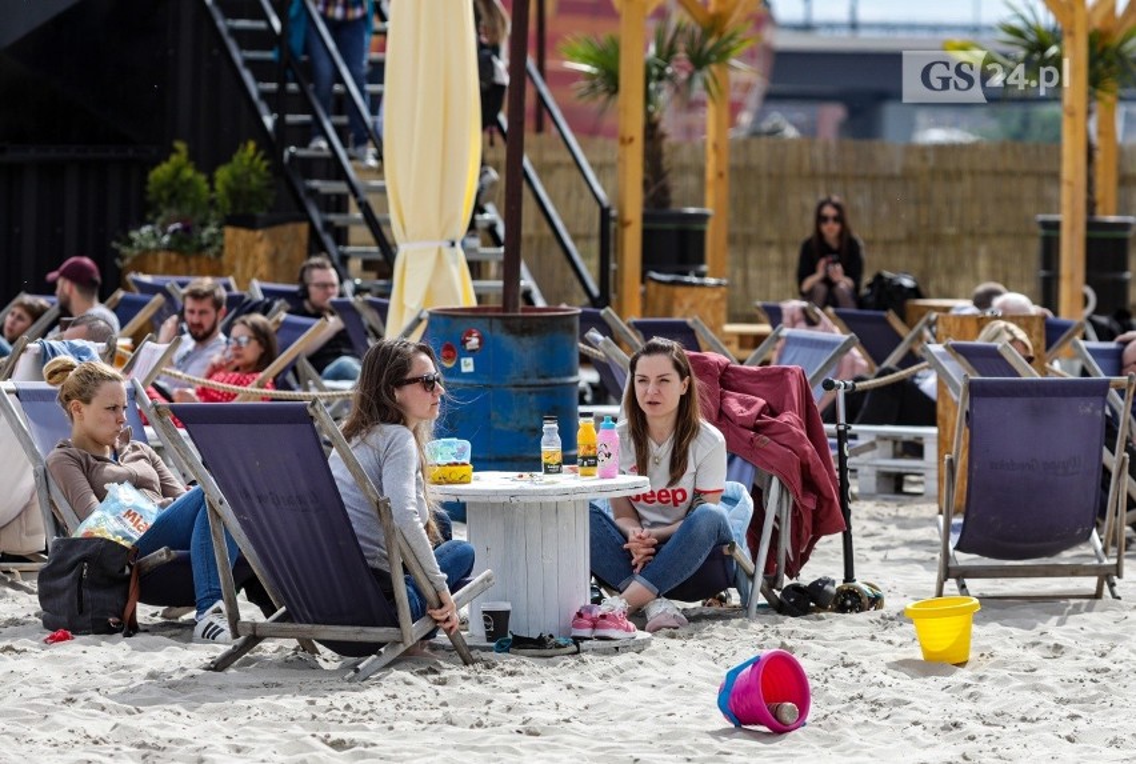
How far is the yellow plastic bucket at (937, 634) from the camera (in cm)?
1028.0
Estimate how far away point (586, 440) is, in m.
10.90
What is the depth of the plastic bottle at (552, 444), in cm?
1099.1
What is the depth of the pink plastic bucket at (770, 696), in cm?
886.4
